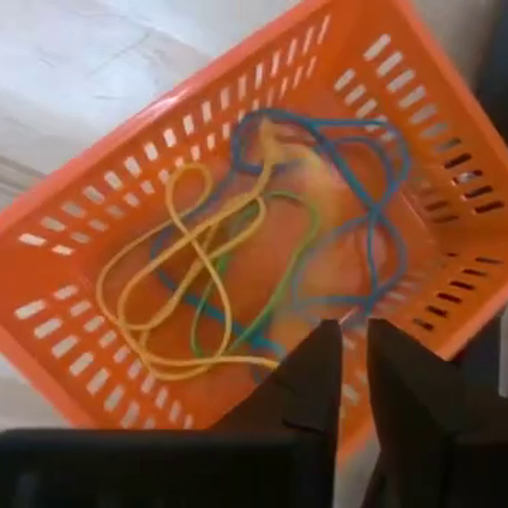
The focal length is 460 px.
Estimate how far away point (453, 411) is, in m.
0.064
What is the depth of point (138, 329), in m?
0.169
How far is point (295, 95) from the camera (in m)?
0.185
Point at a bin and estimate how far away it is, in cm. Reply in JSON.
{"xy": [14, 261], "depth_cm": 12.9}
